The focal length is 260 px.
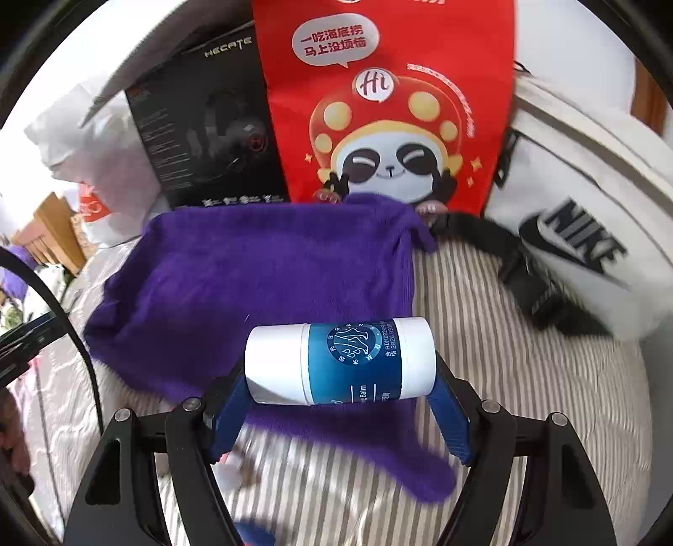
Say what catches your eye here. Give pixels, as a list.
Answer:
- white Nike bag (581, 227)

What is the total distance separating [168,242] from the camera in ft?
0.950

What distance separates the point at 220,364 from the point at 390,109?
0.268m

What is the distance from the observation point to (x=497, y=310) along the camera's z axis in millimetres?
211

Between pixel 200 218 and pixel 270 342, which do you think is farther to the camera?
pixel 200 218

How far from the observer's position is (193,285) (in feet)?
0.819

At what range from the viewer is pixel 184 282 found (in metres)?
0.254

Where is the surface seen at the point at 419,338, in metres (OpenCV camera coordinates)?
(0.031, 0.021, 0.097)

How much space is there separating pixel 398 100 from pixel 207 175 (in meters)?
0.250

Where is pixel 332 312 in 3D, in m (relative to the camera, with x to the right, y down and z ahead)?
(-0.007, 0.023, 0.218)

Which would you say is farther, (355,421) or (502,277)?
(502,277)

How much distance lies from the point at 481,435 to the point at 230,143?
332 millimetres

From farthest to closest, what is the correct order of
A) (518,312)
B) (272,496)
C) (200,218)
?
(200,218), (518,312), (272,496)

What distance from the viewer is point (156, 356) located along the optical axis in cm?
19.9

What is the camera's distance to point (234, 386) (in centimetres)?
8.4

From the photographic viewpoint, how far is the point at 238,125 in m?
0.231

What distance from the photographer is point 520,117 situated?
6.51 inches

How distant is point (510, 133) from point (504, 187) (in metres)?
0.061
